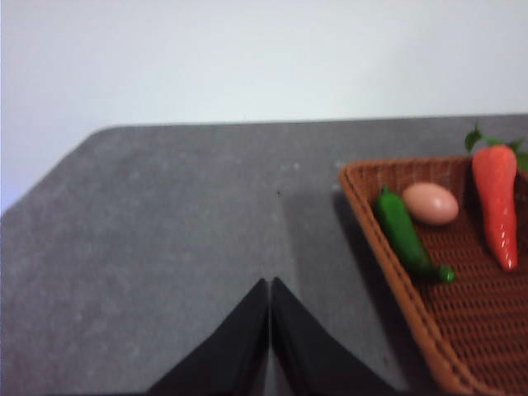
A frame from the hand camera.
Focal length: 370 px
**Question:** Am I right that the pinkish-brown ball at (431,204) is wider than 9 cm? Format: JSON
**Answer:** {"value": false}

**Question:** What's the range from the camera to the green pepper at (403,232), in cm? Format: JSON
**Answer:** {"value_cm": 35.7}

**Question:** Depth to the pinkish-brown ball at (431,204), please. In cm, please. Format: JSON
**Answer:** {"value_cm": 38.6}

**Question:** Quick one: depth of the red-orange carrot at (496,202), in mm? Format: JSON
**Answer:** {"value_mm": 368}

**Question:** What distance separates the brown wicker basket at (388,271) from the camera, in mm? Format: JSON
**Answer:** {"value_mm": 276}

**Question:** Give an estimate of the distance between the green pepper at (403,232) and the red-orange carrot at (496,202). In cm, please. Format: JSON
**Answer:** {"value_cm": 9.9}

